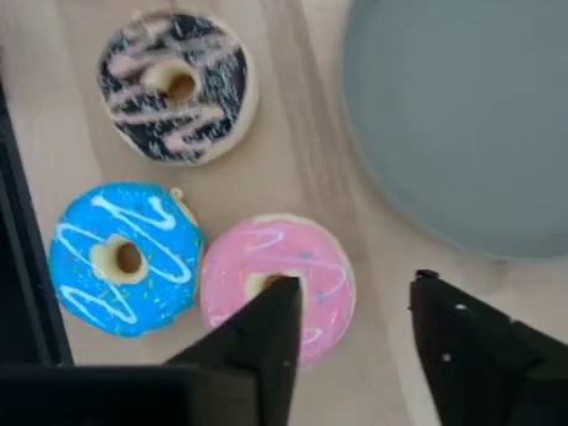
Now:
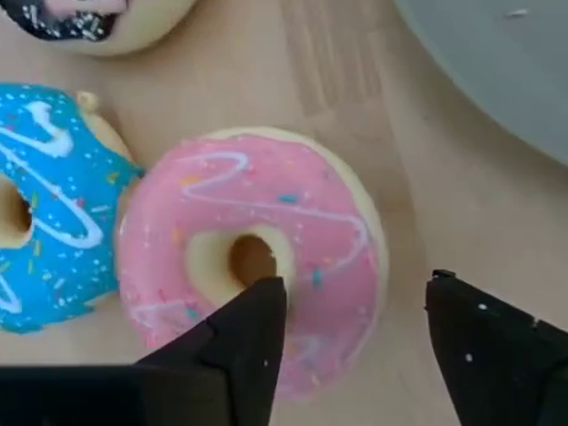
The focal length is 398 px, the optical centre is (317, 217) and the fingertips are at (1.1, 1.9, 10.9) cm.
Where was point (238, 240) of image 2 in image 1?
[275, 278]
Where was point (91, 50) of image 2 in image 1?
[184, 167]
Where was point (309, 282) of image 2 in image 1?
[315, 300]
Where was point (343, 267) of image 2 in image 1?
[334, 292]
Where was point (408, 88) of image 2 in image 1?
[365, 193]
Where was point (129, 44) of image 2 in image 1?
[203, 162]
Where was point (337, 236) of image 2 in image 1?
[331, 276]
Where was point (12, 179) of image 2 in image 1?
[135, 242]
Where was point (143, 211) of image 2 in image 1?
[221, 262]
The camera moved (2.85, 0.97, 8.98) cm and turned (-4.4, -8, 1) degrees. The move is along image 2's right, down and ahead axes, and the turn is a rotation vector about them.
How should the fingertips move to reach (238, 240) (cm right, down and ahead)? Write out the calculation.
Same point in image 1: (275, 278)
Lens distortion: small
Without the rotation = (275, 278) rotated by (4.4, 8, -1) degrees = (332, 247)
Disparity in x = 332 − 238 = 94 px
Pixels from centre = 332 − 317 = 15 px
Depth = (focal length × move right − pixels from centre × move ahead) / disparity = (398 × 2.85 − 15 × 8.98) / 94 = (1134.3 − 134.7) / 94 = 999.6 / 94 = 10.6 cm
Right of the camera = (x − centre x) × depth / focal length = (238 − 317) × 10.6 / 398 = -2.1 cm
Down from the camera = (y − centre y) × depth / focal length = (240 − 217) × 10.6 / 398 = 0.6 cm
From the fingertips = (right, down, depth) − fingertips = (-2.1, 0.6, 10.6) − (1.1, 1.9, 10.9) = (-3.2, -1.3, -0.3) cm
Between the fingers? maybe
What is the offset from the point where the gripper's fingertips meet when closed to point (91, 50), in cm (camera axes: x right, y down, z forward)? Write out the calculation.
Same point in image 1: (184, 167)
Lens distortion: small
Without the rotation = (184, 167) rotated by (4.4, 8, -1) degrees = (241, 140)
Disparity in x = 241 − 91 = 150 px
Pixels from centre = 241 − 317 = -76 px
Depth = (focal length × move right − pixels from centre × move ahead) / disparity = (398 × 2.85 − (-76) × 8.98) / 150 = (1134.3 − (-682.48)) / 150 = 1816.78 / 150 = 12.1 cm
Right of the camera = (x − centre x) × depth / focal length = (91 − 317) × 12.1 / 398 = -6.9 cm
Down from the camera = (y − centre y) × depth / focal length = (50 − 217) × 12.1 / 398 = -5.1 cm
From the fingertips = (right, down, depth) − fingertips = (-6.9, -5.1, 12.1) − (1.1, 1.9, 10.9) = (-8.0, -7.0, 1.2) cm
Between the fingers? no
